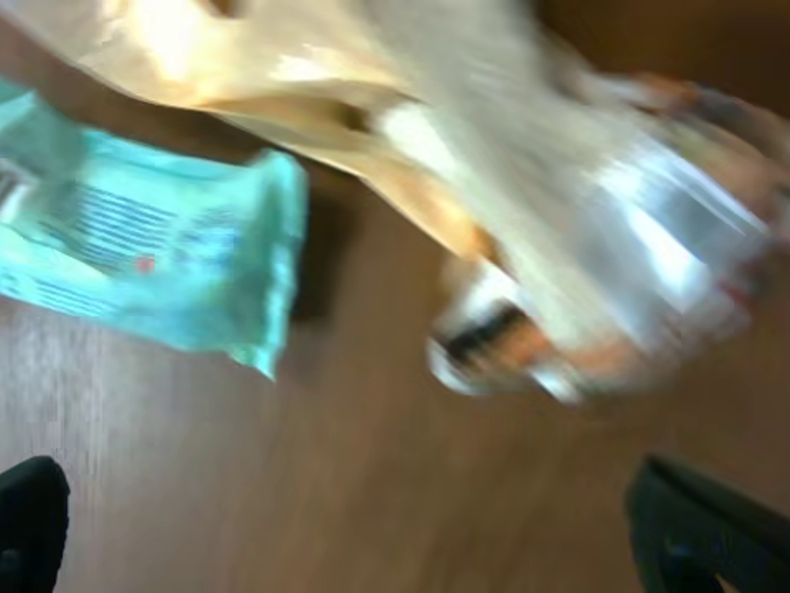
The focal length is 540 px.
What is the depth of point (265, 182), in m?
0.16
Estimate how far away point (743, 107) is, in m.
0.14
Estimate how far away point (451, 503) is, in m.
0.24
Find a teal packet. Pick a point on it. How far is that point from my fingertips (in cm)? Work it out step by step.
Where the fingertips would meet: at (362, 487), depth ≈ 9.5 cm
Teal packet: at (140, 238), depth ≈ 16.5 cm
Forward = object depth - fingertip depth = 16.5 - 9.5 = 7.0 cm
Right of the fingertips ≈ -6.9 cm
Down from the fingertips ≈ -5.2 cm
Distance = √(forward² + right² + down²) = √(7.0² + (-6.9)² + (-5.2)²) = 11.1 cm
